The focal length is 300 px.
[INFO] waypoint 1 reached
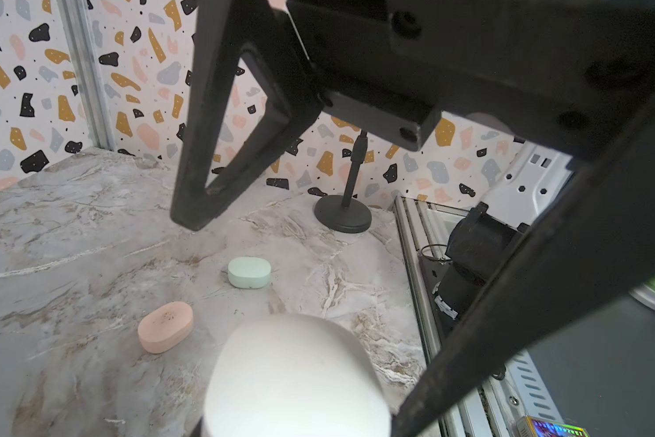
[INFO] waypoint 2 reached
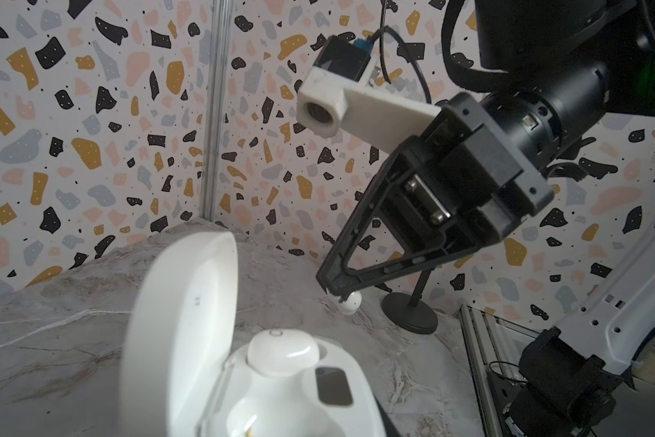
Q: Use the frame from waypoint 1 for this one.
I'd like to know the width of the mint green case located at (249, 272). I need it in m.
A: It measures about 0.043 meters.
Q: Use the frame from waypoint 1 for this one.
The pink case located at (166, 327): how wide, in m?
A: 0.043 meters wide.
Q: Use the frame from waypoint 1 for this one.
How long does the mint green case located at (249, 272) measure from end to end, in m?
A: Around 0.060 meters long.
